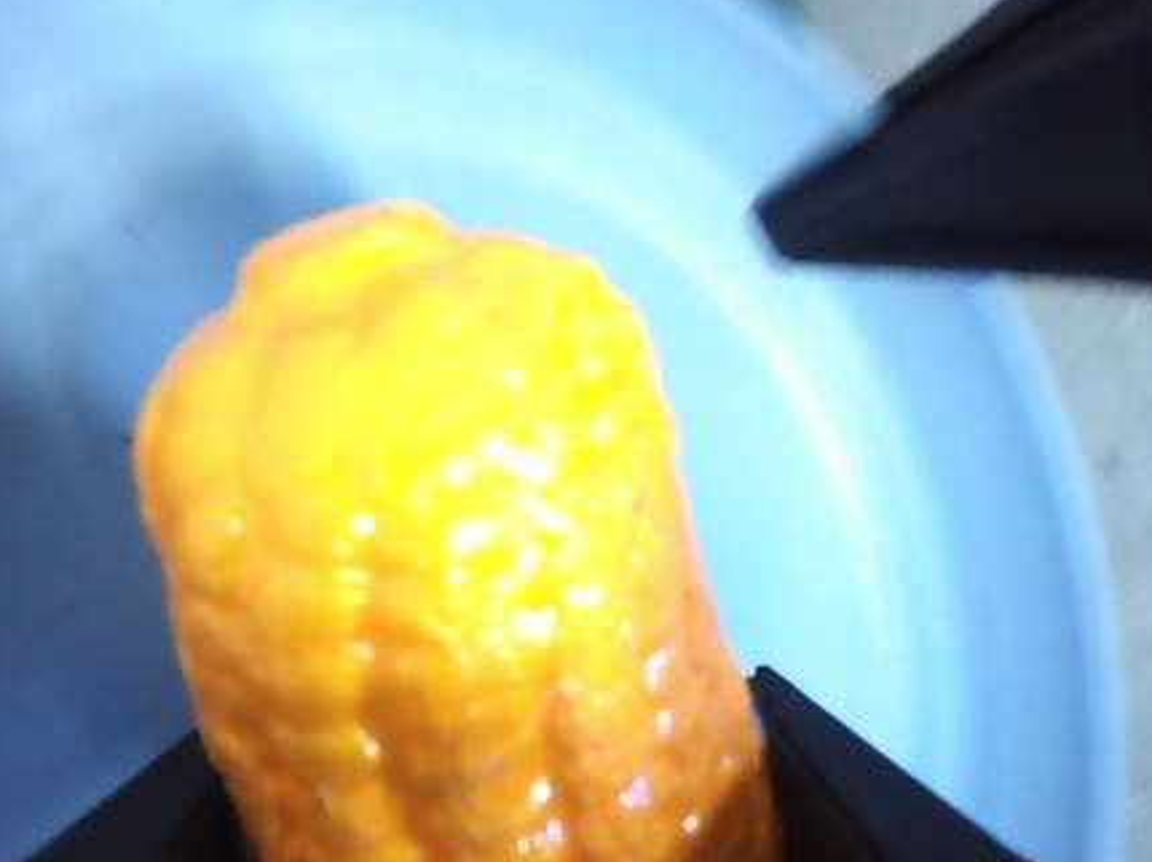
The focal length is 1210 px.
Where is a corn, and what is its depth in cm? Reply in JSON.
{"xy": [483, 734], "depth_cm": 8.2}
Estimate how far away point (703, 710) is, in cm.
9.1
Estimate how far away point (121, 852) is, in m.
0.09
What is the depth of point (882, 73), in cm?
35.6
